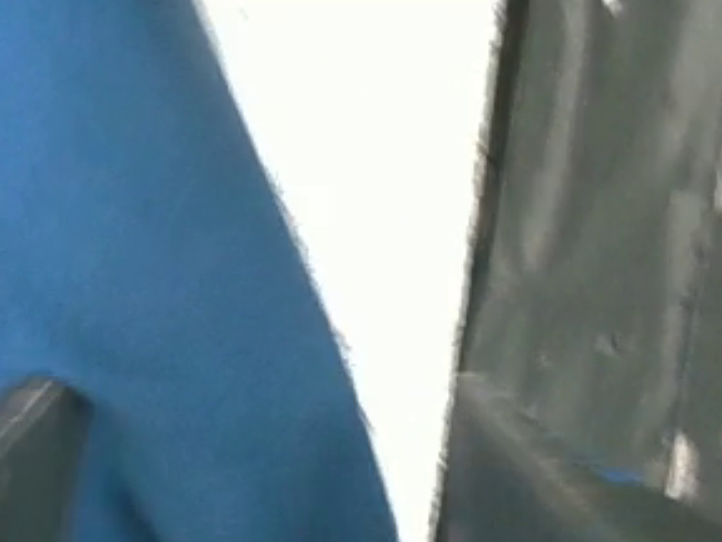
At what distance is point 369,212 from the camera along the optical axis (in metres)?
0.235

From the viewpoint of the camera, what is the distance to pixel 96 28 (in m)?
0.130

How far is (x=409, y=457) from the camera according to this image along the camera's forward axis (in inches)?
9.52

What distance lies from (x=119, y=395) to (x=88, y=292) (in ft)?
0.054

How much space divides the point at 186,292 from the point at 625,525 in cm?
7.3

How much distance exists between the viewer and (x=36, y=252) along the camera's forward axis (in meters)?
0.138

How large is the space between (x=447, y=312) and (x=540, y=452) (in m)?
0.134

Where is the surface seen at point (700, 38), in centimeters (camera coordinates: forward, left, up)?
(26.9, -8.9, 6.1)

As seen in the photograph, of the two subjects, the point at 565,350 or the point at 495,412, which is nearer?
the point at 495,412

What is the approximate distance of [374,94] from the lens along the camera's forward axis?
9.22 inches

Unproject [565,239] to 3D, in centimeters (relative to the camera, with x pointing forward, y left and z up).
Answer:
(25.8, -5.2, 0.8)

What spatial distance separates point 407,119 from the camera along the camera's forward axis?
9.35 inches

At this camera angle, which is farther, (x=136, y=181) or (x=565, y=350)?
(x=565, y=350)

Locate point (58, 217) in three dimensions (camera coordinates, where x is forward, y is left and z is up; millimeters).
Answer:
(136, 43, 8)

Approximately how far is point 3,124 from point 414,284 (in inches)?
4.96

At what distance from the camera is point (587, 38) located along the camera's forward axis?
25.7 centimetres

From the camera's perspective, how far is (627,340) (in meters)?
0.265

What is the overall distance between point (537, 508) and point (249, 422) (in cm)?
6.1

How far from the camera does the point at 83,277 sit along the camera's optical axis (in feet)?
0.454

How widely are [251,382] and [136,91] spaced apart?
0.046 m
